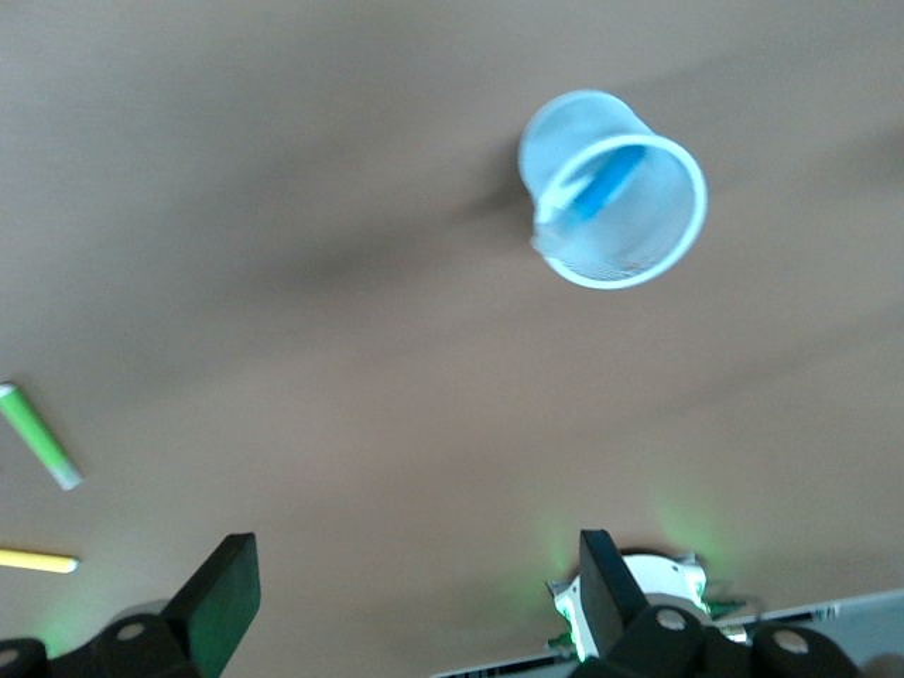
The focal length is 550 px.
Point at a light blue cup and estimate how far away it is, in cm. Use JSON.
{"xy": [616, 189], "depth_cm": 37.5}
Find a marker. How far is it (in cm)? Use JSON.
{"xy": [17, 408], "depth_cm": 48.2}
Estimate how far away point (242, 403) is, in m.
0.497
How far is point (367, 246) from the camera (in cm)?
40.7
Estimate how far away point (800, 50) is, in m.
0.333
